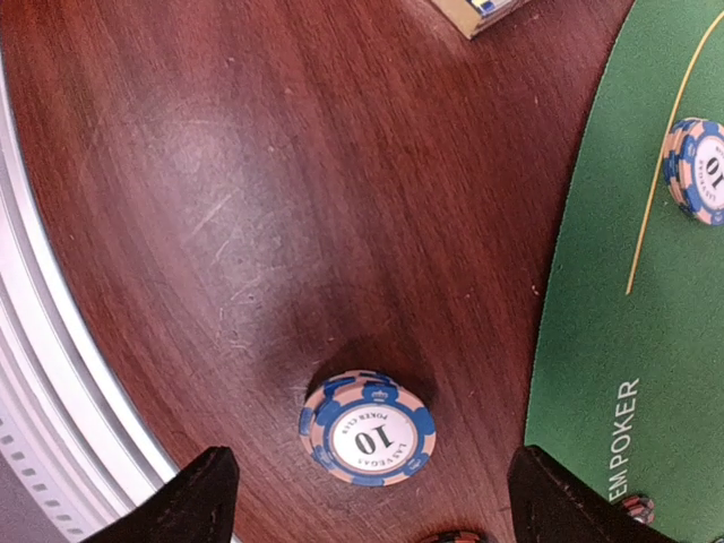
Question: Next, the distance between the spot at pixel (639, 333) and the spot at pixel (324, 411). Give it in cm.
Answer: 12.2 cm

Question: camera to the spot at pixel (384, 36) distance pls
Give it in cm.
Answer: 10.8 cm

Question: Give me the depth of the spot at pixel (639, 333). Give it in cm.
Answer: 12.4 cm

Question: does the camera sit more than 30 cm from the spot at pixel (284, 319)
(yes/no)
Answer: No

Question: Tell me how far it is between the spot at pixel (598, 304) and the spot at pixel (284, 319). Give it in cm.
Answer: 11.1 cm

